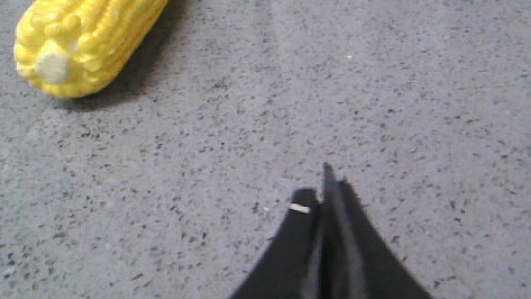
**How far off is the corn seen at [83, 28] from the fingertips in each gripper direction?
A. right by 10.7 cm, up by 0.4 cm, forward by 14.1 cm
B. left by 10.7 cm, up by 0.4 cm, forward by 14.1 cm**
B. left by 10.7 cm, up by 0.4 cm, forward by 14.1 cm

